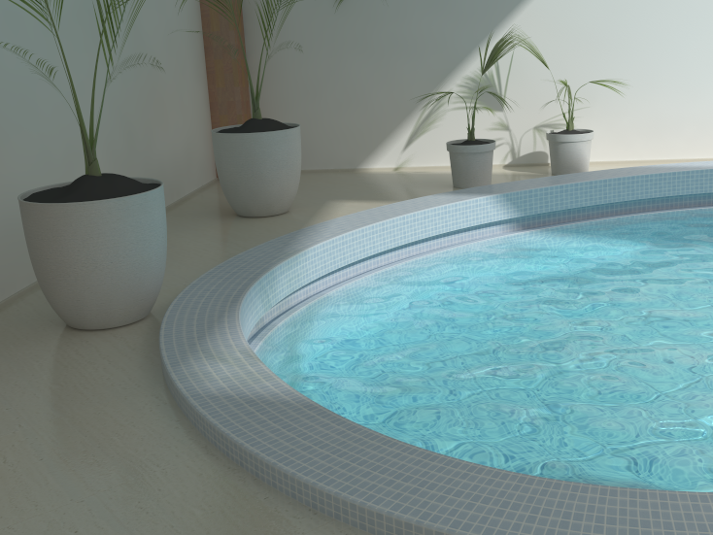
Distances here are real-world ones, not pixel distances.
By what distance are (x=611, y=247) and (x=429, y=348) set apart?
2258mm

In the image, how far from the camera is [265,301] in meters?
4.65

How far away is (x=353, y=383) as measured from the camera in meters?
4.01

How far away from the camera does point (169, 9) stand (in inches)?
275

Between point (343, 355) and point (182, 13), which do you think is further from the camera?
point (182, 13)

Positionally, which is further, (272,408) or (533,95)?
(533,95)

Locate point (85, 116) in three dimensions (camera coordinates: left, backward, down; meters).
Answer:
(1.73, -5.57, -0.97)

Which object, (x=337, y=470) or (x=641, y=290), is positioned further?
(x=641, y=290)

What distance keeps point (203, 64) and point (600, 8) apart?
360 cm

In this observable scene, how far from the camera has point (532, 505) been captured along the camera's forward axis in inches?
90.7

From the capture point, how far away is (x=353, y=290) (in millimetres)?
5393

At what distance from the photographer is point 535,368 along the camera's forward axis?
4034mm

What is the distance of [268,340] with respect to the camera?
4.63 m

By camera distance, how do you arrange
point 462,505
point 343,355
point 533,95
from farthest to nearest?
point 533,95
point 343,355
point 462,505

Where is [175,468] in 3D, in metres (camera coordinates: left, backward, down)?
(0.58, -2.80, 0.64)

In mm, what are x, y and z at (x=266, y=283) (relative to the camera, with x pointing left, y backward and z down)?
(480, -4659, 82)

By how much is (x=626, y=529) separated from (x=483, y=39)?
6219mm

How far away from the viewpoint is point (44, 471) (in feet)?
9.34

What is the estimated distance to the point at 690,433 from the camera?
3326 mm

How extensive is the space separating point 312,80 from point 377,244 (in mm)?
2908

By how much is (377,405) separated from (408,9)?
4979mm

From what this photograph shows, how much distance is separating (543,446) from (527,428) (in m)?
0.16

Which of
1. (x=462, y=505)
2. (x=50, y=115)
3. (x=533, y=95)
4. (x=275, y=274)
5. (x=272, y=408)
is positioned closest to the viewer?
(x=462, y=505)
